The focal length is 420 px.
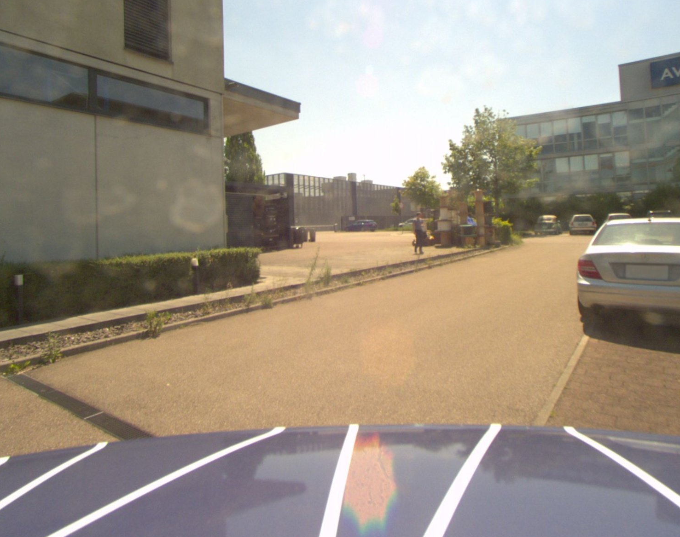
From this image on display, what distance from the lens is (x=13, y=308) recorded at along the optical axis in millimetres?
6372

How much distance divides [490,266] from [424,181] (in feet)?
101

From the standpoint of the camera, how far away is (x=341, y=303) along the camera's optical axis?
29.5ft

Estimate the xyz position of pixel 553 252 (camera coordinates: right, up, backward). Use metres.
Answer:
(9.13, 0.72, -17.52)

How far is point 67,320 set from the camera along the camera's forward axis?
7.04 meters

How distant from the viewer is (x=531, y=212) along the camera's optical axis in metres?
35.9

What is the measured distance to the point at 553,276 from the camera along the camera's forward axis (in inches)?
441

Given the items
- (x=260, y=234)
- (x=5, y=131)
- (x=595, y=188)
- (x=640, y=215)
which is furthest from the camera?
(x=595, y=188)

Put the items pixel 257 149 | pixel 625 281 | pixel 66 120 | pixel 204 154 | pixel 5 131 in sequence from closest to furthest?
pixel 625 281, pixel 5 131, pixel 66 120, pixel 204 154, pixel 257 149

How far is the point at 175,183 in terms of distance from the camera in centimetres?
948

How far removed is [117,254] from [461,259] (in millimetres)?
11695

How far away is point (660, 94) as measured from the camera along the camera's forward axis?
32.9m

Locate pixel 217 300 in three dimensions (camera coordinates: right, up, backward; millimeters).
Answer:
(-2382, -593, -8520)

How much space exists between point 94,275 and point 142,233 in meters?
2.05

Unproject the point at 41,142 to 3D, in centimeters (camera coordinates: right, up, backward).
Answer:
(-531, 228, -747)

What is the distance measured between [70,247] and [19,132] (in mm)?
2155

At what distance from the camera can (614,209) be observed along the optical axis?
3260cm

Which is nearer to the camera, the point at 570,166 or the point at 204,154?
the point at 204,154

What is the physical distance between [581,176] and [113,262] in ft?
132

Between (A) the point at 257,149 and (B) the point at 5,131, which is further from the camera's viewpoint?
(A) the point at 257,149

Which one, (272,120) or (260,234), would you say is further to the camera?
(260,234)

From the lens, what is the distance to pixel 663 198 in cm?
3079

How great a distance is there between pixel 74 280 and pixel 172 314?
159 centimetres
